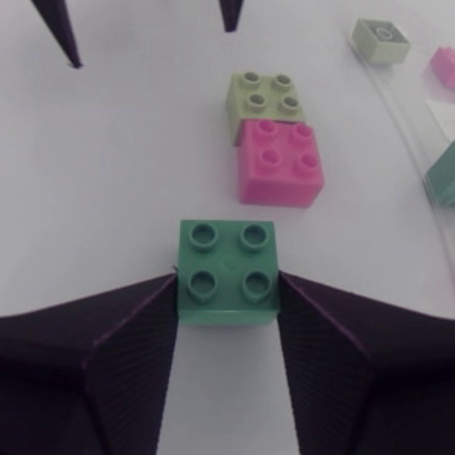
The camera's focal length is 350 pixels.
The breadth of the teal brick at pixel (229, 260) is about 3.0 centimetres.
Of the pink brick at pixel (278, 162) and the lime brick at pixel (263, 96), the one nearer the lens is the pink brick.
